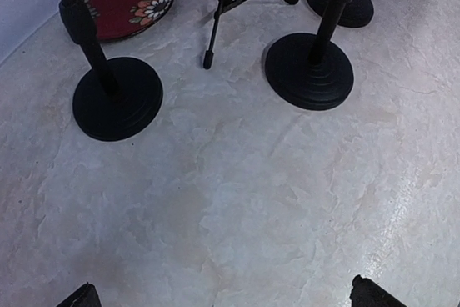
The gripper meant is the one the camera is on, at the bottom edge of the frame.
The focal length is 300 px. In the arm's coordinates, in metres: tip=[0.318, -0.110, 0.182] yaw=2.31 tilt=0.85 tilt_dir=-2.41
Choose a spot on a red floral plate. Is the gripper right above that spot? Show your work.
Red floral plate: pixel (126, 8)
Going straight down, the gripper lands at: (224, 284)
Offset right in the picture ≈ -0.135 m
Offset up in the picture ≈ 0.358 m
Picture right, in the arm's axes = (cos(yaw), sin(yaw)) = (cos(2.31), sin(2.31)) = (-0.674, 0.739)
Picture up, in the arm's axes = (-sin(yaw), cos(yaw)) = (-0.739, -0.674)
Move = offset right × picture right + offset up × picture up = -0.135 × (-0.674, 0.739) + 0.358 × (-0.739, -0.674) = (-0.174, -0.341) m
New position = tip + move = (0.318, -0.110) + (-0.174, -0.341) = (0.144, -0.451) m
Length of the move = √((-0.174)² + (-0.341)²) = 0.383 m
Lined up (within 0.02 m)? 0.383 ≥ 0.02, so no
